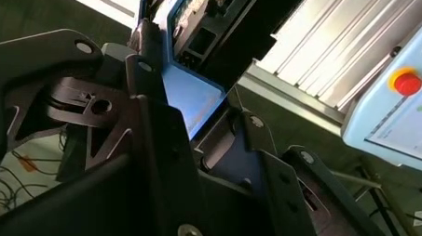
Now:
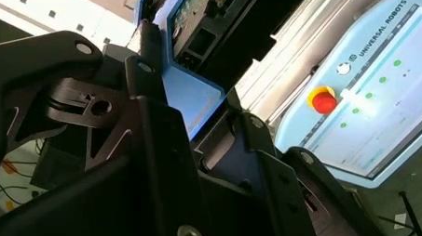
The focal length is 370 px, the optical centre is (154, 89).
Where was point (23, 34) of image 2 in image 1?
[47, 29]
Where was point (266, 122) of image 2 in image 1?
[336, 107]
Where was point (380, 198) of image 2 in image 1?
[402, 194]
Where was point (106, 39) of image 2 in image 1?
hidden
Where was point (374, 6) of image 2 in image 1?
out of view
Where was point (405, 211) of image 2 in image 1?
out of view
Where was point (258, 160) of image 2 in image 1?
on the gripper
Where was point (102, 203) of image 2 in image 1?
on the gripper
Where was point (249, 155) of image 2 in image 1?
on the gripper
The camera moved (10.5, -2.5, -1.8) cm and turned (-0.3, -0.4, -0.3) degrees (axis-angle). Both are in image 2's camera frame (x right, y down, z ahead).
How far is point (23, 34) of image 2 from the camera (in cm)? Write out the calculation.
In image 1: (47, 29)
Lens distortion: small
Without the rotation = (47, 29) rotated by (0.3, 0.4, 0.3) degrees = (50, 27)
Parallax in x = 50 − 23 = 27 px
Pixels from centre = 50 − 154 = -104 px
Depth = (focal length × move right − pixels from centre × move ahead) / parallax = (370 × 10.5 − (-104) × (-1.8)) / 27 = (3885 − 187.2) / 27 = 3697.8 / 27 = 137.0 cm
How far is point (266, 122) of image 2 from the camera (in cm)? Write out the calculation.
In image 1: (336, 107)
Lens distortion: small
Without the rotation = (336, 107) rotated by (0.3, 0.4, 0.3) degrees = (339, 106)
Parallax in x = 339 − 266 = 73 px
Pixels from centre = 339 − 154 = 185 px
Depth = (focal length × move right − pixels from centre × move ahead) / parallax = (370 × 10.5 − 185 × (-1.8)) / 73 = (3885 − (-333)) / 73 = 4218 / 73 = 57.8 cm
